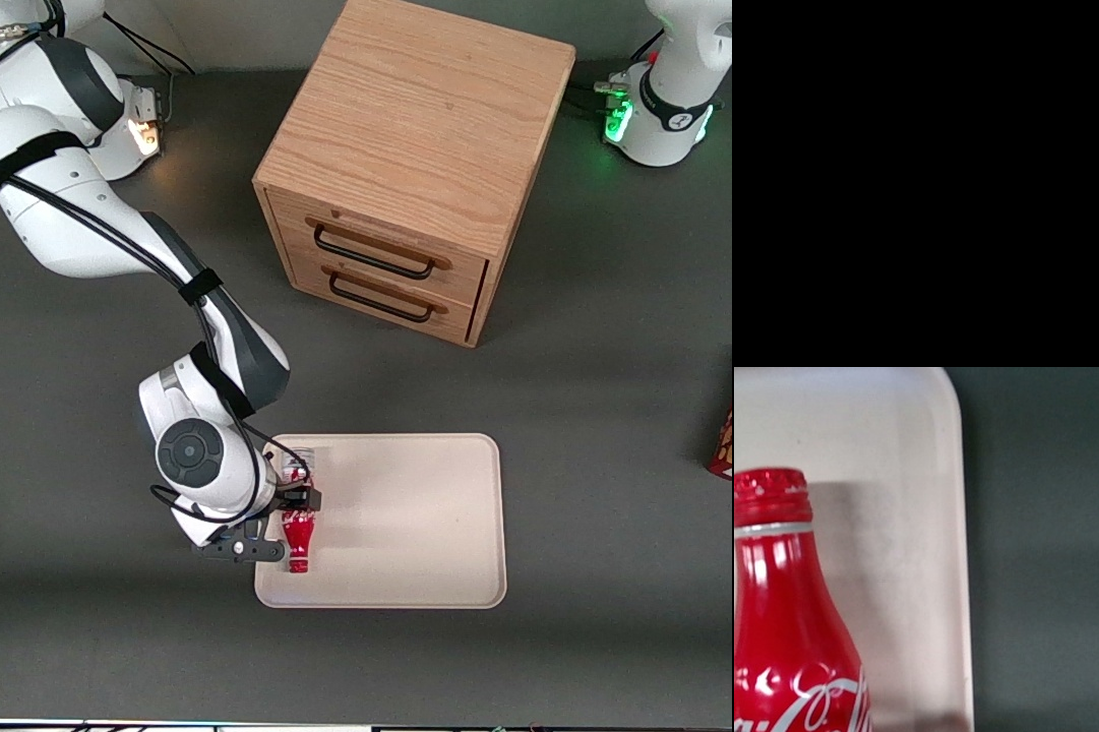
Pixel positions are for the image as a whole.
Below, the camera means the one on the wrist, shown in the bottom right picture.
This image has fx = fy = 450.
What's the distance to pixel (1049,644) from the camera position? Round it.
7 in
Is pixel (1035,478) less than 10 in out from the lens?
Yes
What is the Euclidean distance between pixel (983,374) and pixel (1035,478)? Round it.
2 in
